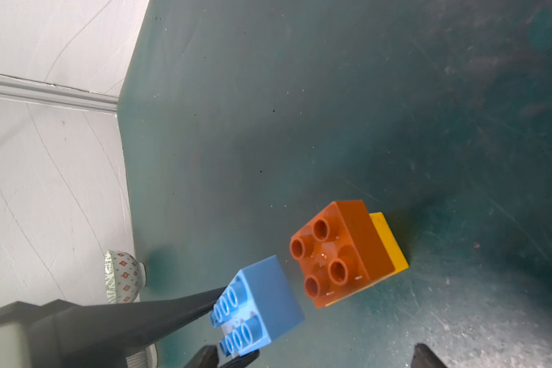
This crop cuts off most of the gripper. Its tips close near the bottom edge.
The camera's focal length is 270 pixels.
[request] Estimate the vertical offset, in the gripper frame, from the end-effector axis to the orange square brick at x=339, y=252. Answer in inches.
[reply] up 1.1
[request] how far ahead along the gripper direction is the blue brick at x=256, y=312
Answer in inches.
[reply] 0.9
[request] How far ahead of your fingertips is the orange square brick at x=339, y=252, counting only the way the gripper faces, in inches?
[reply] 0.9
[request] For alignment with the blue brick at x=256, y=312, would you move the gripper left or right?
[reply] left
